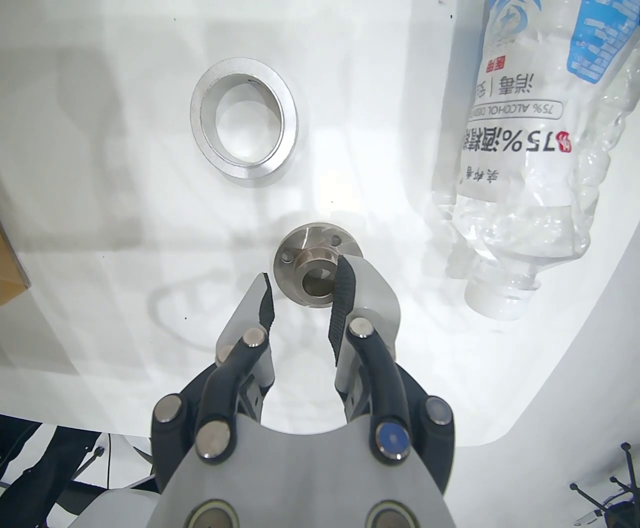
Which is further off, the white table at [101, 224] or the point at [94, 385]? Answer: the point at [94, 385]
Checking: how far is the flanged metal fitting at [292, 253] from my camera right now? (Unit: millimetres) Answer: around 139 millimetres
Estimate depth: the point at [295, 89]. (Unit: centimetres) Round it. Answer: around 11 centimetres
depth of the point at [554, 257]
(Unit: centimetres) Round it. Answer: around 9 centimetres
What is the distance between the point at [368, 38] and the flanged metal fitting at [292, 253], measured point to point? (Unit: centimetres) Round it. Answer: around 11 centimetres
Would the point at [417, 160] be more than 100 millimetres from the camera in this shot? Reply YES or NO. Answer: YES
